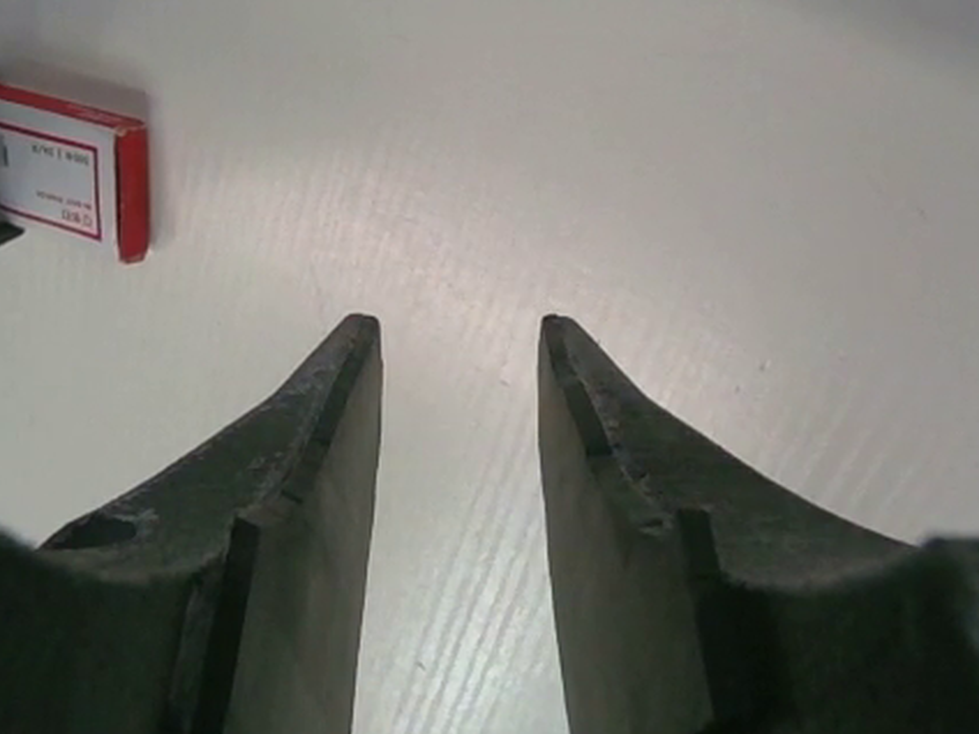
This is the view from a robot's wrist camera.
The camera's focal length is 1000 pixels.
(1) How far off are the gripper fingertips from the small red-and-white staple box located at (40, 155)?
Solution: It's 16.8 centimeters.
